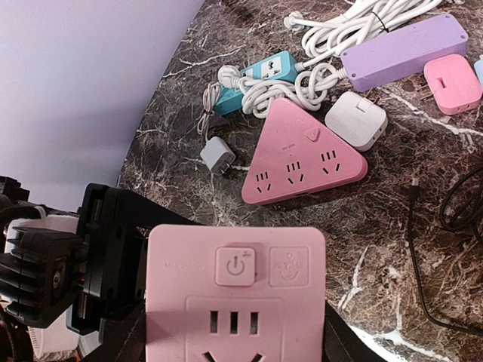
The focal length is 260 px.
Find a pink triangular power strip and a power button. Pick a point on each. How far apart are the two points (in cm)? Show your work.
Pink triangular power strip: at (300, 158), depth: about 27.3 cm
Power button: at (235, 262), depth: about 7.5 cm
Offset across the image: about 8.6 cm
Depth offset = 27.3 - 7.5 = 19.8 cm
Straight-line distance = sqrt(offset across the image^2 + depth offset^2) = sqrt(8.6^2 + 19.8^2) = 21.6 cm
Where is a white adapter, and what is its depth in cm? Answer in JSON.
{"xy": [355, 118], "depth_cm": 26.0}
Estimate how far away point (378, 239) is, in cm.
22.9
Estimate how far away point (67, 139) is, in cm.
55.9
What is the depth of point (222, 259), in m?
0.075
